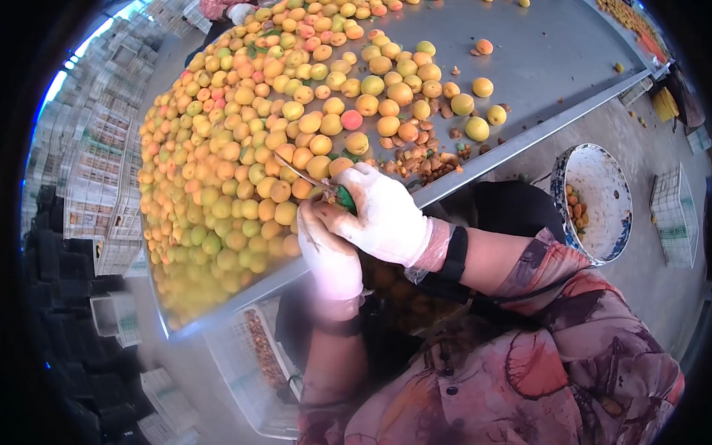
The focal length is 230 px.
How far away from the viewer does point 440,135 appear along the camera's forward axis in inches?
14.77

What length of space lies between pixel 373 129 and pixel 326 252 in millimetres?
292

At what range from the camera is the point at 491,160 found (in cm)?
30.0

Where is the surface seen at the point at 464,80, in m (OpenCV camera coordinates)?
(0.222, -0.303, 0.378)

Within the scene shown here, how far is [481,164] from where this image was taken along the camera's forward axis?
303 mm

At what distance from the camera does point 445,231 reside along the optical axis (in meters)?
0.239

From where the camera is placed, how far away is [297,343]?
0.346m

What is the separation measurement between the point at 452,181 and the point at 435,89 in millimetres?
199

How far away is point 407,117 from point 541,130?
0.842 feet

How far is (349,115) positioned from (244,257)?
1.095ft

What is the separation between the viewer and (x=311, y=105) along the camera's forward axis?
461mm

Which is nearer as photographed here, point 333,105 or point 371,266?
point 333,105

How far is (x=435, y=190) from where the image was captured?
1.036ft

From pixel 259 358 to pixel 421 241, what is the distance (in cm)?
87.1

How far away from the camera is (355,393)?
257 mm

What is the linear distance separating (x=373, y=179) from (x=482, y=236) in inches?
5.33

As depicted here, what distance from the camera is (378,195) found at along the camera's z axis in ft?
0.745

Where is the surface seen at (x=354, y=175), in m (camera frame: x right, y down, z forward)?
(-0.002, -0.047, 0.230)

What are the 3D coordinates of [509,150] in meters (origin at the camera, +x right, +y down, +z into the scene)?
(0.241, -0.118, 0.293)

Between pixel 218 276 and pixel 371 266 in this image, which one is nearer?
pixel 218 276
